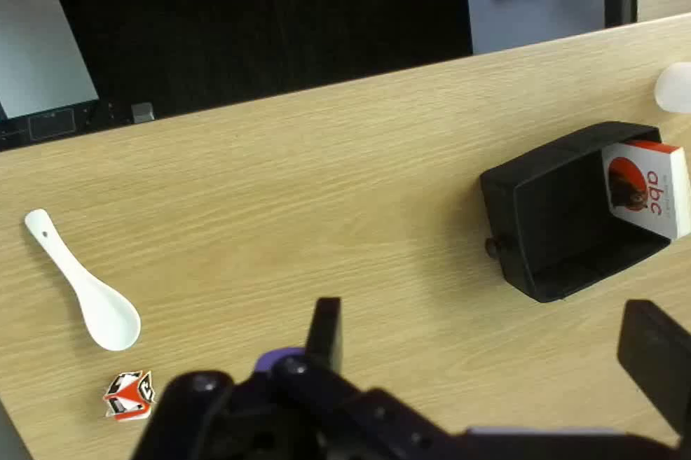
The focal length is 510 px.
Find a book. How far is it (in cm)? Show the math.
Position in the image: (645, 166)
Edges: (639, 140), (656, 233)
Size in the image = sqrt((656 - 639)**2 + (233 - 140)**2) = 95 px
Physical size ~ 9.7 cm
Distance = focal length * physical size / size in the image = 510 * 9.7 / 95 = 52.1 cm
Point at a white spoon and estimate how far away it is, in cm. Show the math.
Position in the image: (106, 309)
Edges: (33, 236), (132, 343)
Size in the image = sqrt((132 - 33)**2 + (343 - 236)**2) = 146 px
Physical size ~ 12.6 cm
Distance = focal length * physical size / size in the image = 510 * 12.6 / 146 = 44.0 cm
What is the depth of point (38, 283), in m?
0.47
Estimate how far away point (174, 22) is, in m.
1.15
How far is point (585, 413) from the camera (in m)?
0.70
